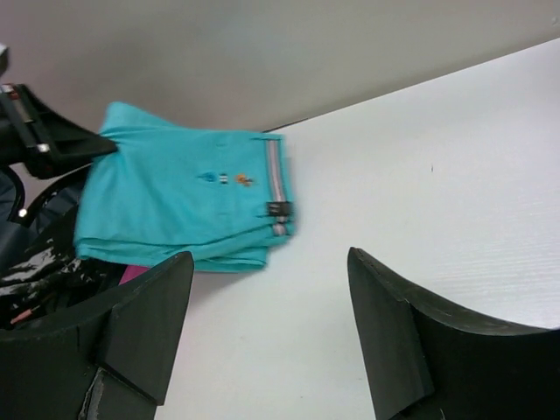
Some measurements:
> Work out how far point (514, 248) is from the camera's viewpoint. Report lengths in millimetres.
340
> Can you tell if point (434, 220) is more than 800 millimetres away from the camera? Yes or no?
no
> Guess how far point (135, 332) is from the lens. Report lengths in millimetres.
92
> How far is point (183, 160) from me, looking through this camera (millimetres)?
498
